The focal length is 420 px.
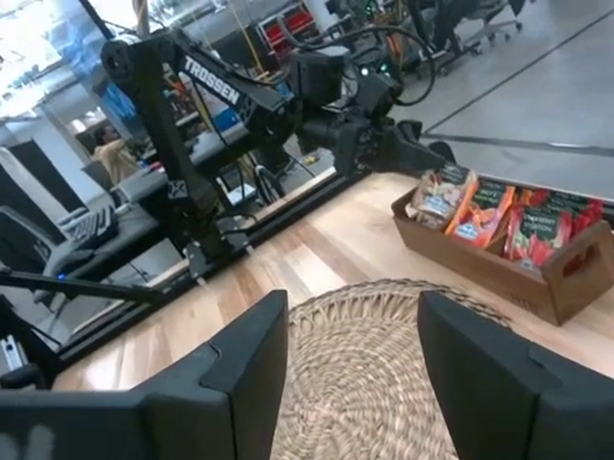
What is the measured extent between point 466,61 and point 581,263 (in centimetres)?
479.1

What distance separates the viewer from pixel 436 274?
1.568 ft

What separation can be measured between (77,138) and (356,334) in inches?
180.75

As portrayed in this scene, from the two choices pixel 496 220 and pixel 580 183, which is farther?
pixel 580 183

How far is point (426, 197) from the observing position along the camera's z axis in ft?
1.68

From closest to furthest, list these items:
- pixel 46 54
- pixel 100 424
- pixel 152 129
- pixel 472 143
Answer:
pixel 100 424 → pixel 152 129 → pixel 472 143 → pixel 46 54

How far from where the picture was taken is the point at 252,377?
0.227 feet

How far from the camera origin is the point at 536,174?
2132 millimetres

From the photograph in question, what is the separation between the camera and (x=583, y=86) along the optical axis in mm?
2697

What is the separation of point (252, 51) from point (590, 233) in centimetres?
480.4

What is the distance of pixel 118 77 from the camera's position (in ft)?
2.06

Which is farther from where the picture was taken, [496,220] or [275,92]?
[275,92]

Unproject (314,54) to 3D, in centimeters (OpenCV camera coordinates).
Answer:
(0.9, -22.5, 53.2)

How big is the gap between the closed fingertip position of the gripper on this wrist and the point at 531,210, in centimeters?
33.4

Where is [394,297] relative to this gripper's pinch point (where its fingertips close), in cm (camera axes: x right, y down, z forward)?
(8.8, 5.8, 36.3)

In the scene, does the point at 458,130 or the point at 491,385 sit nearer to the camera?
the point at 491,385

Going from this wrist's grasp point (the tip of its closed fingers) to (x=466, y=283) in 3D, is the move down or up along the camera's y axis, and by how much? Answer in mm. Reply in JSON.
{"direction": "down", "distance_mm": 38}

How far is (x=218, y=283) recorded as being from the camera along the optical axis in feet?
2.47

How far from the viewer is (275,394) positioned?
90 millimetres

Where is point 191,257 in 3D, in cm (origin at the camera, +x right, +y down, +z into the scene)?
(-23.5, 5.6, 84.7)

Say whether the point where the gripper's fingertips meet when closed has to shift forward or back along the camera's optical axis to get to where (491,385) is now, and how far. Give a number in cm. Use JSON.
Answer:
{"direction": "back", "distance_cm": 3.9}

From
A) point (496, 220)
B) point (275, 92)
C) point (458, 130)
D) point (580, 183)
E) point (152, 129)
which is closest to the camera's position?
point (496, 220)

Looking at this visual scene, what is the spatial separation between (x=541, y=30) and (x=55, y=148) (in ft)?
16.62

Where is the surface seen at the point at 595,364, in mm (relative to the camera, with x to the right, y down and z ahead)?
(212, 99, 299)

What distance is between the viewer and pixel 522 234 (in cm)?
38.1

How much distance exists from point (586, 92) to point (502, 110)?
53.7 centimetres

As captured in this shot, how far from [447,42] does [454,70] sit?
324 millimetres
